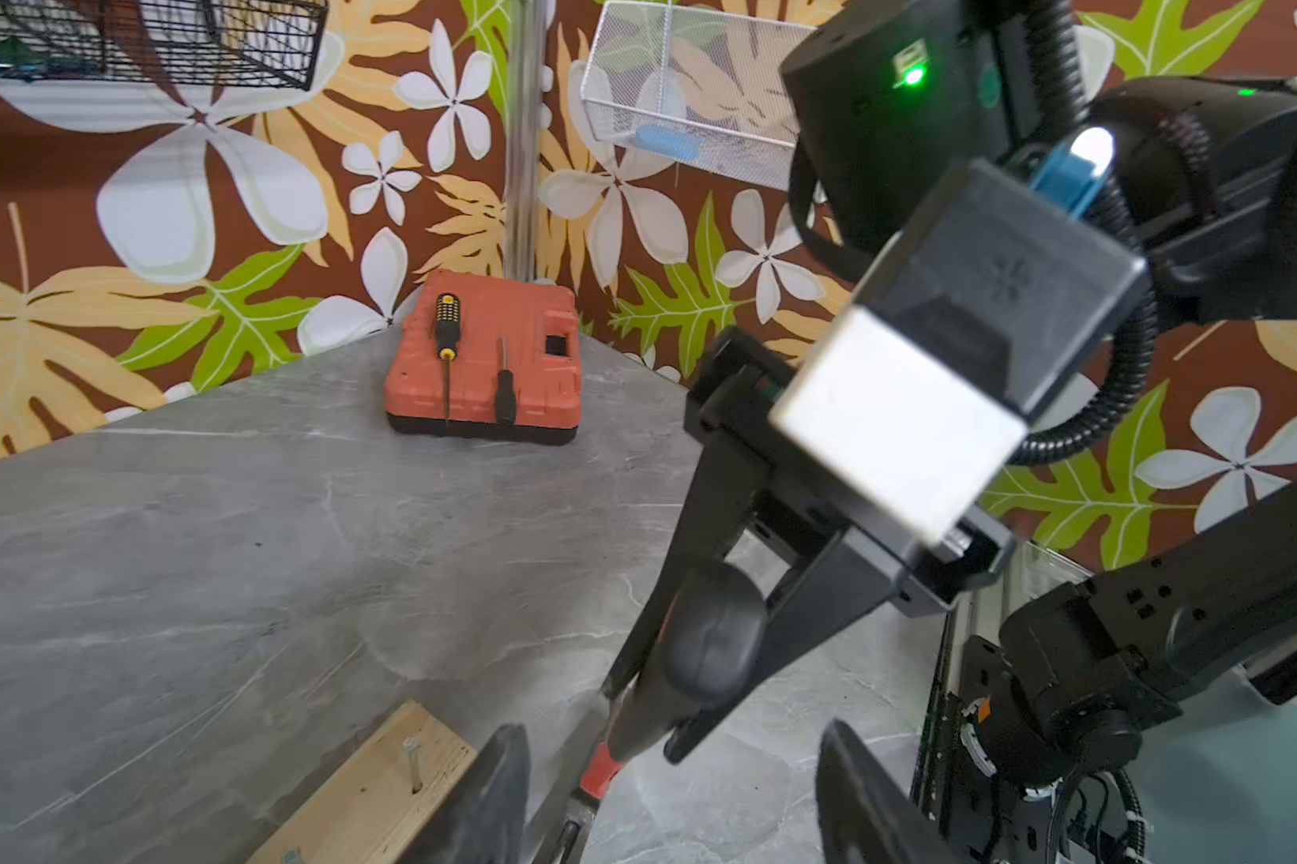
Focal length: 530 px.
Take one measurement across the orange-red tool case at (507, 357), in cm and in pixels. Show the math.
Actual span ≈ 18.5 cm
Opposite edges: (399, 349), (580, 363)
Span in the image = sqrt((580 - 399)^2 + (363 - 349)^2) = 182 px
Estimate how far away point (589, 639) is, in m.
0.421
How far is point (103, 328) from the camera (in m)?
0.463
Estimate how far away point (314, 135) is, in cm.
53.6
